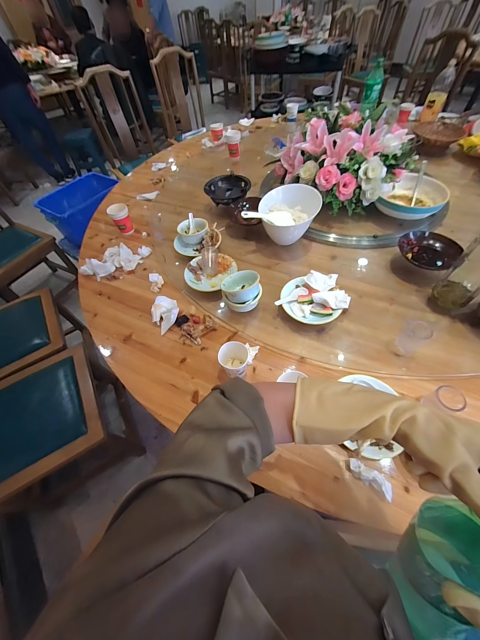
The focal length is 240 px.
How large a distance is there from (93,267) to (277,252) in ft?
2.156

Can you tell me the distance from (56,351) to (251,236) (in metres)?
0.990

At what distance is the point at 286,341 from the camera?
66.9 cm

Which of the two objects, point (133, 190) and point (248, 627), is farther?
point (133, 190)

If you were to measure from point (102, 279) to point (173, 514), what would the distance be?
0.865 m

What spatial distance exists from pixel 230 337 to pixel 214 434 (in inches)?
18.18

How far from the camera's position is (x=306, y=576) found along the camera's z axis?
201mm

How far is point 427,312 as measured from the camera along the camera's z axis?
685 mm

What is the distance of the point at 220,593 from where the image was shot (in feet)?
0.478

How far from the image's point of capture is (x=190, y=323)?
70.5 cm

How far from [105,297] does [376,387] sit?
841 millimetres

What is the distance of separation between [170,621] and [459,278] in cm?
85.9

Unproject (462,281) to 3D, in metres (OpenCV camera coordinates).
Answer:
(0.592, -0.103, 0.647)

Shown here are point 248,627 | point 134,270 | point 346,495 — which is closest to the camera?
point 248,627

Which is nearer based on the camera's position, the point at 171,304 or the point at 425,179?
the point at 171,304

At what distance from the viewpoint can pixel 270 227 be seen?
83.4 cm

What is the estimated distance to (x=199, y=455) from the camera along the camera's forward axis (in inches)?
8.35

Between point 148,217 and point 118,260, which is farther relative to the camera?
point 148,217

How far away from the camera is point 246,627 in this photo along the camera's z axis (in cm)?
13.6

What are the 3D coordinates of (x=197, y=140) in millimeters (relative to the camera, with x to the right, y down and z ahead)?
(-275, -1156, 1569)

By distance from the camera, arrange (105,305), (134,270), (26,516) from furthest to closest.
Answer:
(26,516), (134,270), (105,305)

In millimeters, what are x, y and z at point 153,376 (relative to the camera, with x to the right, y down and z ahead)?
(-225, 147, 634)

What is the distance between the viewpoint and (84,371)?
1.007 metres
